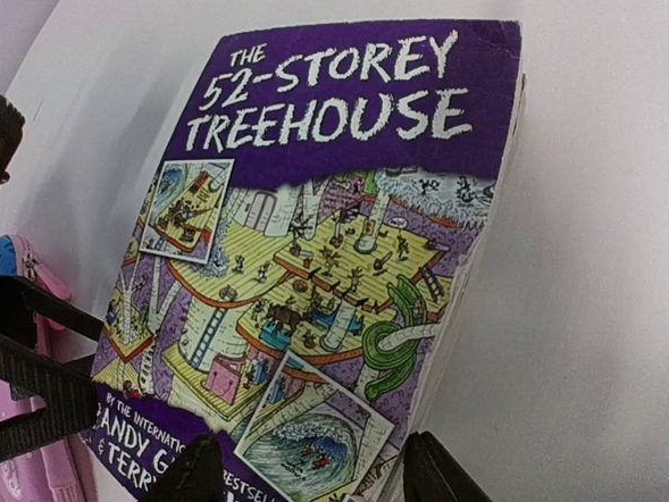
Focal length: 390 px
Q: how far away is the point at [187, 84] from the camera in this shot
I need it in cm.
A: About 21.0 cm
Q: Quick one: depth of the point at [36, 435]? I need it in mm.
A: About 80 mm
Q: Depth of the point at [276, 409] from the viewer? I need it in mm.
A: About 100 mm
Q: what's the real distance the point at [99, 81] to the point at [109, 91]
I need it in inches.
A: About 1.1 in
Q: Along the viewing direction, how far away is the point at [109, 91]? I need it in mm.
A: About 242 mm
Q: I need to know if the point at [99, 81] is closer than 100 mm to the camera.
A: No
